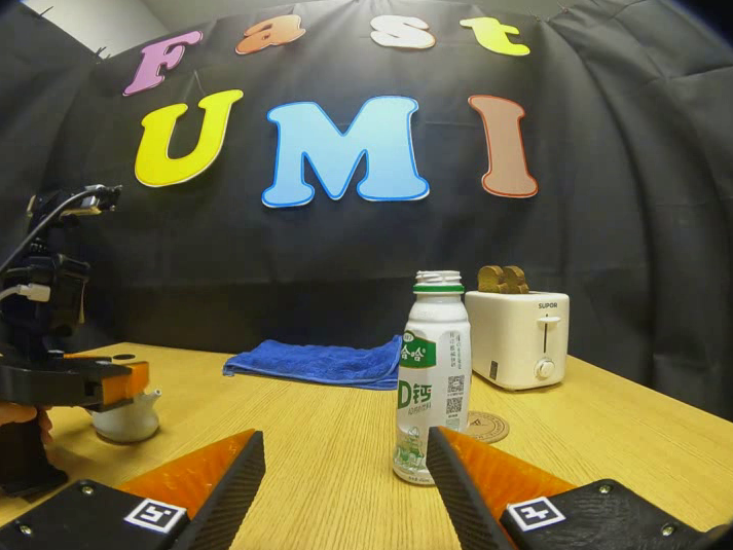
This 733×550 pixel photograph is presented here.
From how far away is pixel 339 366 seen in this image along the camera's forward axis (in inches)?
21.54

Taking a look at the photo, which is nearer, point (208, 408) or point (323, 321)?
point (208, 408)

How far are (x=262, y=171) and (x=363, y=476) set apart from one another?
675mm

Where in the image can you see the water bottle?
(432,378)

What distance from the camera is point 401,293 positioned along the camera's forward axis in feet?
2.19

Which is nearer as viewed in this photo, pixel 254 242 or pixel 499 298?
pixel 499 298

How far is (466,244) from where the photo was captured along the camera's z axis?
2.201ft

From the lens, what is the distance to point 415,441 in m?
0.23

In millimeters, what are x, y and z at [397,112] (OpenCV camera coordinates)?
(77, -430, 677)

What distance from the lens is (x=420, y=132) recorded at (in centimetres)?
67.7

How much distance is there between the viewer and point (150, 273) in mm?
685

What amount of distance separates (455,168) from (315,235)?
1.157 ft

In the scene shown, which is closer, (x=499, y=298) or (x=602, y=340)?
(x=499, y=298)

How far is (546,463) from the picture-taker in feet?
0.77

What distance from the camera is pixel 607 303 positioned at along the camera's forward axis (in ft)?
2.08

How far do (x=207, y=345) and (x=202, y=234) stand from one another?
0.981 feet

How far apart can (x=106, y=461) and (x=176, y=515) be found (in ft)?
0.95

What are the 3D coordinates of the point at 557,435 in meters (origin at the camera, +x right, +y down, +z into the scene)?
(0.226, 0.204, 0.288)
